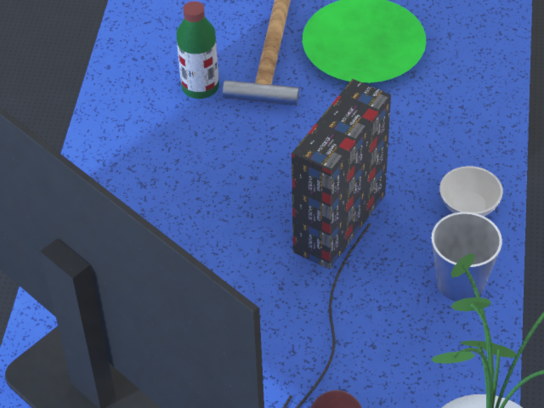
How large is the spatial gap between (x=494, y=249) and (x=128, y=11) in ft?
2.450

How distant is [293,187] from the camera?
71.70 inches

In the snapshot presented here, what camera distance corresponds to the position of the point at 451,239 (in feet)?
6.133

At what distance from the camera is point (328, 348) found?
182.6 cm

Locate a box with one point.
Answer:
(340,172)

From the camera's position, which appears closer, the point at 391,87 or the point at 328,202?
the point at 328,202

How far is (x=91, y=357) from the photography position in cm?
167.8

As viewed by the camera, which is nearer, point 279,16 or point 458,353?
point 458,353

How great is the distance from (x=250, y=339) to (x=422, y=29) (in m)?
0.934

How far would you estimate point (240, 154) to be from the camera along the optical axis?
204.4 cm

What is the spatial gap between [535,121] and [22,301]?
5.107ft

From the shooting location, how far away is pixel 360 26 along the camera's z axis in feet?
7.229

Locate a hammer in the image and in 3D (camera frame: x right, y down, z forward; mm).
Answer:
(267,67), at (-7, -203, 2120)

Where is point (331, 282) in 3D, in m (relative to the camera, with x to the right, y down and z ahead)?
(0.078, 0.104, 1.894)

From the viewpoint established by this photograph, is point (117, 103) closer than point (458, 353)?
No

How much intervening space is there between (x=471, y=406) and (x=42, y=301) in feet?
1.782

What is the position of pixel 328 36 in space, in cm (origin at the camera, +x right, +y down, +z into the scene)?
(8.7, -25.8, 219.0)

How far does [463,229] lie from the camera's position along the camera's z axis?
1861 mm

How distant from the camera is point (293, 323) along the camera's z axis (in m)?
1.853
